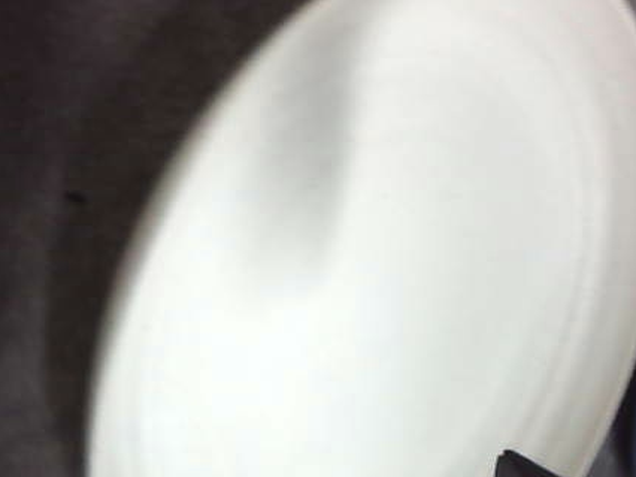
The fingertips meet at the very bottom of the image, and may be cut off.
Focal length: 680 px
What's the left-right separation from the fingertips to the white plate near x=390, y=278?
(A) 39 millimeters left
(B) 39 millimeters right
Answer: (B)
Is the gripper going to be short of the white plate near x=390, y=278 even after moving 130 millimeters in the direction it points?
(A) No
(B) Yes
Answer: (A)
